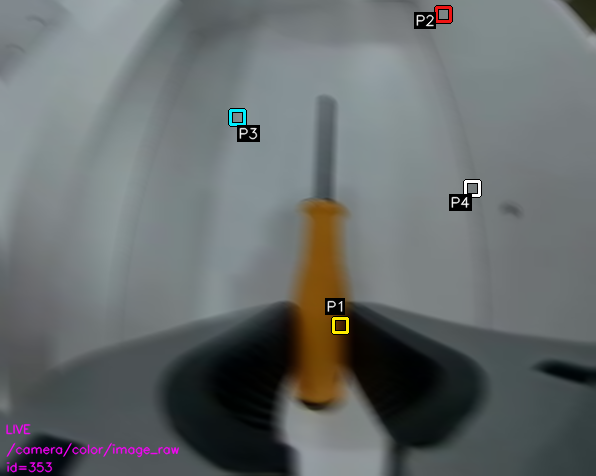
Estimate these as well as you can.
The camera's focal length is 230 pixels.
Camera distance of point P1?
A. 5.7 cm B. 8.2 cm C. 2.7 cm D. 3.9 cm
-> B. 8.2 cm
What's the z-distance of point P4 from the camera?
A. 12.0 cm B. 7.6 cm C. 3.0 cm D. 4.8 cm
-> A. 12.0 cm
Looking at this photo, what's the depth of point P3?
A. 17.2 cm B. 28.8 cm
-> A. 17.2 cm
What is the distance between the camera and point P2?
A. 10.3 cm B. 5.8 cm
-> A. 10.3 cm
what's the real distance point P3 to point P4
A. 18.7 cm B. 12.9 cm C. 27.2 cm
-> A. 18.7 cm
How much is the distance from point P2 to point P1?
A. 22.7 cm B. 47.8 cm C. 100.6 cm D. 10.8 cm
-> A. 22.7 cm
